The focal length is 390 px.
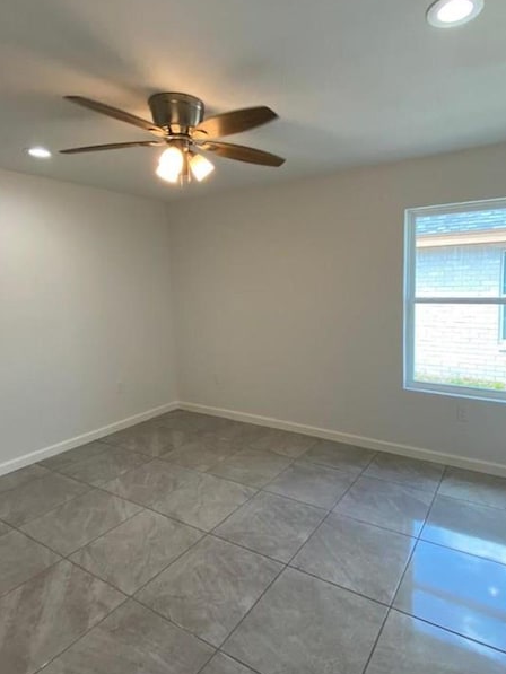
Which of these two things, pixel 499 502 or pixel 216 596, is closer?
pixel 216 596

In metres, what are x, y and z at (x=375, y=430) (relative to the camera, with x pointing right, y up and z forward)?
(1.12, -0.84, 3.46)

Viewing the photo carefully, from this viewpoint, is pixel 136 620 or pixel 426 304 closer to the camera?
pixel 136 620

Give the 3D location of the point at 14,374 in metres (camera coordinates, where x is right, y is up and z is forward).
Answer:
(-1.99, -0.30, 3.51)

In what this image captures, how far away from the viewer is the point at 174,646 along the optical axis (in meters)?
1.75

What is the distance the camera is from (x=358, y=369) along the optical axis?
3471 mm

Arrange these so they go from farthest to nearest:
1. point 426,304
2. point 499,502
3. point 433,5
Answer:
point 426,304 > point 499,502 > point 433,5

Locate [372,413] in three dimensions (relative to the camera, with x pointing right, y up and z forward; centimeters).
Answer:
(109, -69, 345)

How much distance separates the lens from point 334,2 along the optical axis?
49.6 inches

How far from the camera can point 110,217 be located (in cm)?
406

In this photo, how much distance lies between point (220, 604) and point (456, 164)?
3.20 metres

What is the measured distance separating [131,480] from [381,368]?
7.37 feet

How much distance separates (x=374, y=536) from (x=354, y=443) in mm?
1299

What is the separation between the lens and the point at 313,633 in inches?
68.6

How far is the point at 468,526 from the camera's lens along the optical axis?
235 cm

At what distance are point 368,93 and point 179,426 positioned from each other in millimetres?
3583

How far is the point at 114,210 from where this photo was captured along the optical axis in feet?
13.4

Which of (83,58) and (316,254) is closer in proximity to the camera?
(83,58)

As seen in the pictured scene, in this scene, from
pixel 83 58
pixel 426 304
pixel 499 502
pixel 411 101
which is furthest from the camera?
pixel 426 304

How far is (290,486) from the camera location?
296 centimetres

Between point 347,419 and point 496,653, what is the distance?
2114mm

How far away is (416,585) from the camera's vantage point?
1953 mm

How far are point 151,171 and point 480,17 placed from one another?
2.61 m
